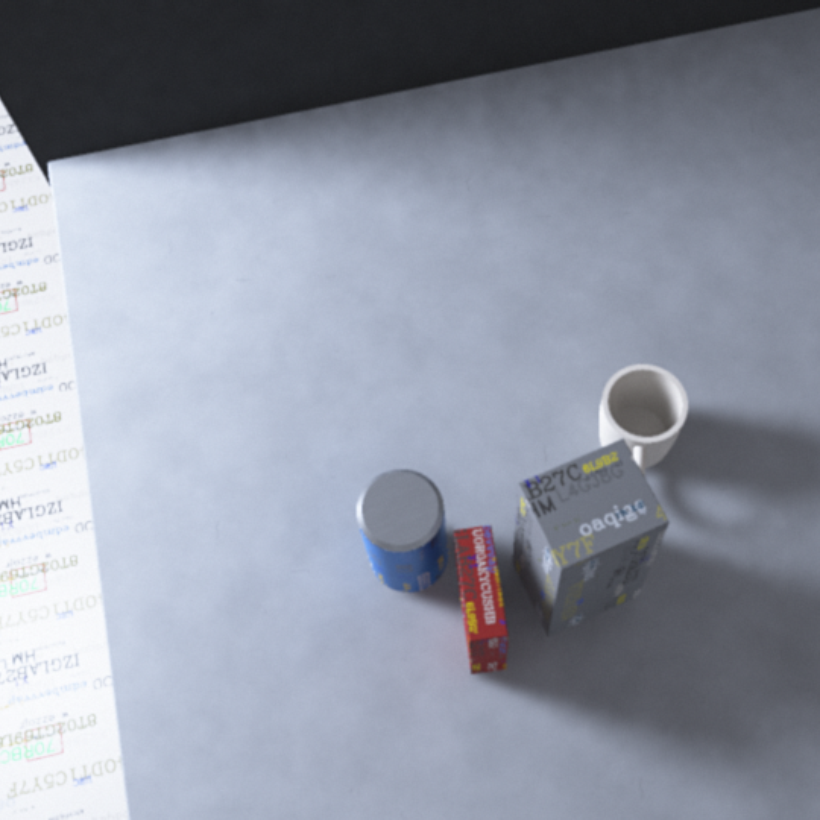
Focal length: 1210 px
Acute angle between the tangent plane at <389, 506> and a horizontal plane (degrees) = 0
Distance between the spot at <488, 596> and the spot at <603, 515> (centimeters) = 12
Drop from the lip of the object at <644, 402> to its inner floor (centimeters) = 7
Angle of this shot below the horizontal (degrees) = 66
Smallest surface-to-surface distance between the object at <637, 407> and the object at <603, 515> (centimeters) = 2
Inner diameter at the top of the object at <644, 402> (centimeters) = 6
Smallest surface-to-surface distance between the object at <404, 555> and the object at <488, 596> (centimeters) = 1
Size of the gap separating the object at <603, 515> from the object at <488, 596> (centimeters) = 2
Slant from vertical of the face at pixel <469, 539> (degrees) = 90
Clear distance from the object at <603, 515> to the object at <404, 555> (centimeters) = 5
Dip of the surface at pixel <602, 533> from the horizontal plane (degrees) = 0
